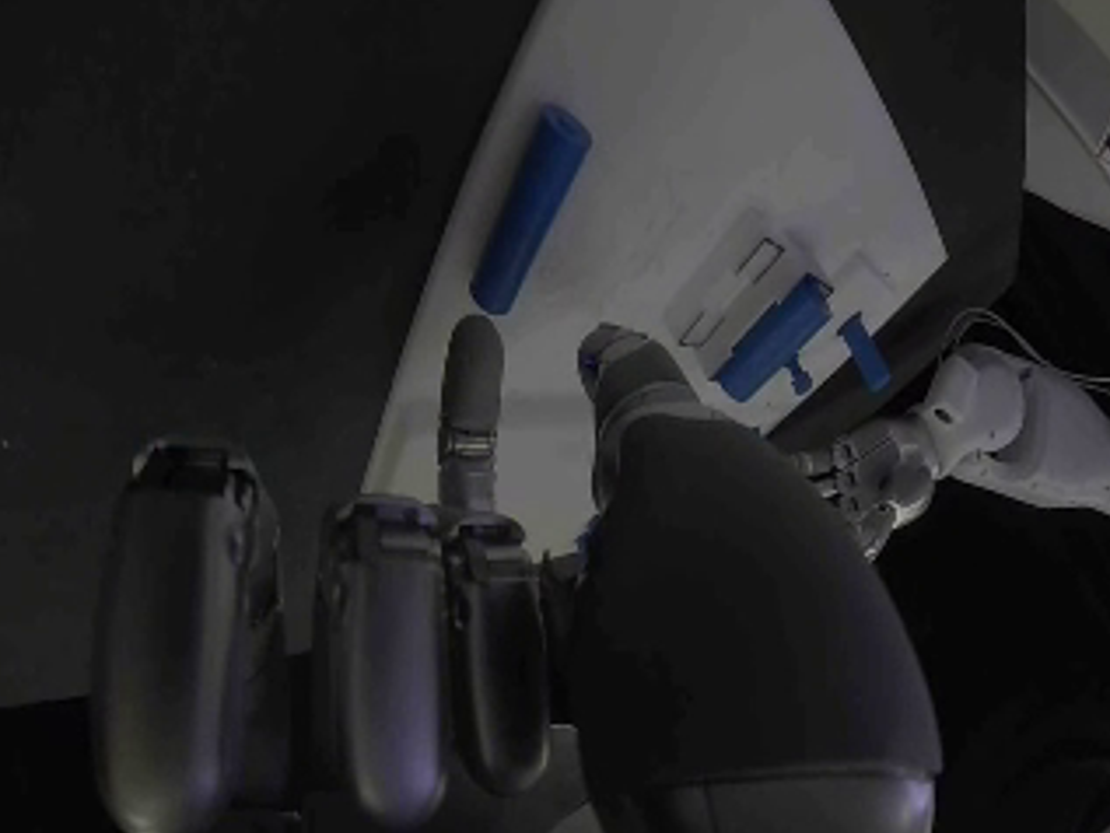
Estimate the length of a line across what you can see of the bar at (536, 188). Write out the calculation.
Physical size ≈ 5.2 cm
Edge pixels: (480, 307), (570, 117)
Size in the image = √((570 − 480)² + (307 − 117)²) = 210 px
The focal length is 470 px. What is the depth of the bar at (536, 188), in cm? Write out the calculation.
Depth = focal length × physical size ÷ size in the image = 470 × 5.2 ÷ 210 = 11.6 cm
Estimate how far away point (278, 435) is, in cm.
17.4
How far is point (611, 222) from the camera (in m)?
0.15
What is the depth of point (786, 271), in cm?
18.9
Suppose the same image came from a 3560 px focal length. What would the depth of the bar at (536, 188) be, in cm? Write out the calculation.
Depth = focal length × physical size ÷ size in the image = 3560 × 5.2 ÷ 210 = 88.2 cm
